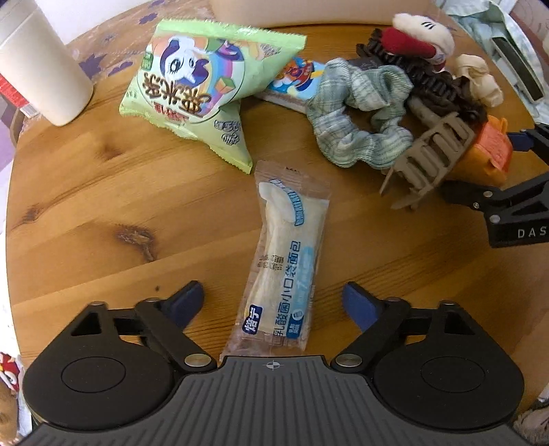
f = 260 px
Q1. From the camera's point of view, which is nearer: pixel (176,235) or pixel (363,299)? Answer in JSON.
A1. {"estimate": "pixel (363,299)"}

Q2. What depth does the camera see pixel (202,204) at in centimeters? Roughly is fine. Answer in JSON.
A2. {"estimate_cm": 18}

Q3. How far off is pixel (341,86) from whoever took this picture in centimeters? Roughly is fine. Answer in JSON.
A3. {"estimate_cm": 14}

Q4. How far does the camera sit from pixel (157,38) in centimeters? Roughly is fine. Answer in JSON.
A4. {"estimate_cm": 13}

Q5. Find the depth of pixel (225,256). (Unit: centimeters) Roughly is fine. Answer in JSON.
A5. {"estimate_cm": 17}

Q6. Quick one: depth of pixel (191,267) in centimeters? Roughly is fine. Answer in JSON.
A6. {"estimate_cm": 16}

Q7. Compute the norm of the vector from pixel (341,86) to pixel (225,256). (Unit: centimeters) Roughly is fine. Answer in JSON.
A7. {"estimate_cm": 14}

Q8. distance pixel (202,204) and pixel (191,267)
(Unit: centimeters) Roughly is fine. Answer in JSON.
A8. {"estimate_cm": 4}

